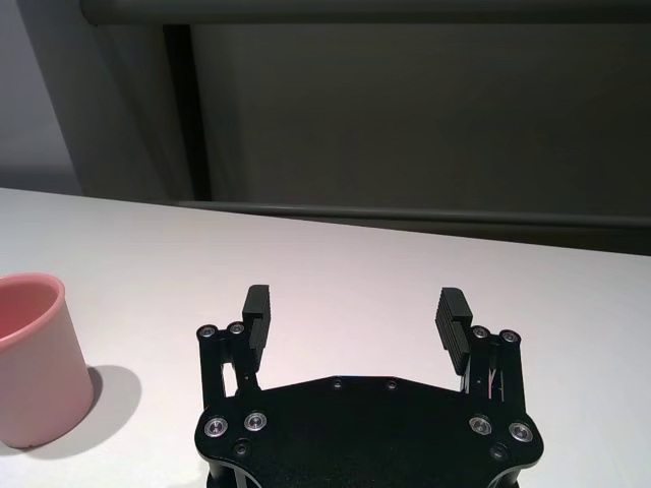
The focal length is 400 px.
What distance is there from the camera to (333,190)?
3.149 feet

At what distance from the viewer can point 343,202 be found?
3.203 feet

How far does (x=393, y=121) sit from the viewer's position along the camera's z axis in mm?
859

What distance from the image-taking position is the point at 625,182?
863 mm

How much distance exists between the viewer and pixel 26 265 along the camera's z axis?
0.40 meters

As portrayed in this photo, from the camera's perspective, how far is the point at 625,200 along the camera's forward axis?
0.88m

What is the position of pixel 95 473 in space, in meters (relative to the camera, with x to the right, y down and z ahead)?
(-0.128, 0.124, 0.219)

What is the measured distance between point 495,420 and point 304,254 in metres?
0.32

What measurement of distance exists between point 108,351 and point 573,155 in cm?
92.4

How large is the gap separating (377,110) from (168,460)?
0.77 m

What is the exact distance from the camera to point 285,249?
42.5 centimetres

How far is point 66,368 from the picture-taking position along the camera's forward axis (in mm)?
228

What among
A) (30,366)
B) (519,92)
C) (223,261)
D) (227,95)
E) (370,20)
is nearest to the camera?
(30,366)

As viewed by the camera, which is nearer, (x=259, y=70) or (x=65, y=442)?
(x=65, y=442)

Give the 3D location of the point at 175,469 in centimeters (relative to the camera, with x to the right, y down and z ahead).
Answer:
(-8.5, 12.3, 22.1)

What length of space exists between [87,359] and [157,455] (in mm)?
107

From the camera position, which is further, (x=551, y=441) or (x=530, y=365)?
(x=530, y=365)

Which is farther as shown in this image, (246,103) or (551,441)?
(246,103)

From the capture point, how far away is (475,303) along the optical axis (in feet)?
1.14

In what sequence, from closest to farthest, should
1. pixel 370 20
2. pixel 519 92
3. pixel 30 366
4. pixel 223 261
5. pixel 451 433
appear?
pixel 451 433
pixel 30 366
pixel 223 261
pixel 370 20
pixel 519 92

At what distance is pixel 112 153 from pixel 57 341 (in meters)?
0.57

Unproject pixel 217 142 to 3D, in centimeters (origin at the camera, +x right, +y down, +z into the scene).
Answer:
(-26.1, -24.9, 94.2)

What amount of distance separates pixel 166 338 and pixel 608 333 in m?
0.35
